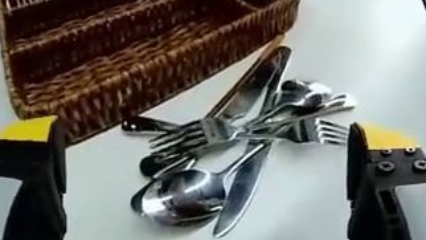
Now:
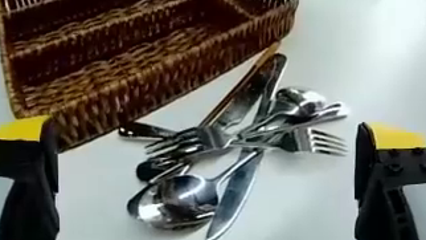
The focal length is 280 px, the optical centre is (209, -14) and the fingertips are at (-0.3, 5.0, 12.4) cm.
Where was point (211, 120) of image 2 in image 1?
[216, 113]
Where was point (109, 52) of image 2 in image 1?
[111, 47]
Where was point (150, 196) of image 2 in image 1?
[154, 190]
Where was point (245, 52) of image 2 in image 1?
[249, 45]
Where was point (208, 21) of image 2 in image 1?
[210, 16]
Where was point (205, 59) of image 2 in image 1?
[209, 51]
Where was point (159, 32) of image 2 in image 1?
[161, 27]
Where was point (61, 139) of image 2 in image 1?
[66, 137]
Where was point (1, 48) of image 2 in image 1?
[2, 44]
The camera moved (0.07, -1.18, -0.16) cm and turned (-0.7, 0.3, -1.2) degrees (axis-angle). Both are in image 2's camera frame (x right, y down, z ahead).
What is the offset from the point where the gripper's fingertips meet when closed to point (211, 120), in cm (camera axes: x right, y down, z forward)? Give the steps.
Same point in image 1: (216, 113)
Lens distortion: too large to triangulate
Depth ≈ 23.6 cm
Right of the camera ≈ 0.1 cm
Down from the camera ≈ 12.2 cm
Offset = (right, down, depth) − fingertips = (0.1, 12.2, 23.6) − (-0.3, 5.0, 12.4) = (0.4, 7.2, 11.2) cm
Between the fingers? no
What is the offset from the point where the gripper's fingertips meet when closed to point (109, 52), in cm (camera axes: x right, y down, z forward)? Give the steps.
Same point in image 1: (111, 47)
Lens distortion: small
Corrected for the turn = (111, 47) rotated by (0.7, -0.3, 1.2) degrees = (108, 41)
Disparity in y = 41 − 52 = -11 px
Pixels from centre = 41 − (-14) = 55 px
Depth = (focal length × move down − pixels from centre × move ahead) / disparity = (280 × (-1.18) − 55 × (-0.16)) / (-11) = (-330.4 − (-8.8)) / (-11) = -321.6 / (-11) = 29.2 cm
Right of the camera ≈ -11.2 cm
Down from the camera ≈ 7.3 cm
Offset = (right, down, depth) − fingertips = (-11.2, 7.3, 29.2) − (-0.3, 5.0, 12.4) = (-10.9, 2.3, 16.8) cm
Between the fingers? no
